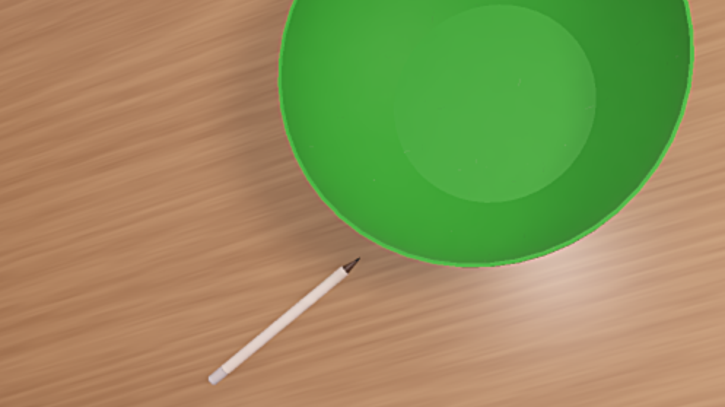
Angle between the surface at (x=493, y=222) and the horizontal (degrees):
45
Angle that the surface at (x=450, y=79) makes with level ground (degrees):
0
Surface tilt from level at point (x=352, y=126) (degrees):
49
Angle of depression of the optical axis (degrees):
70
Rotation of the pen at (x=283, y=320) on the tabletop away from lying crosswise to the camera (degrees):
37
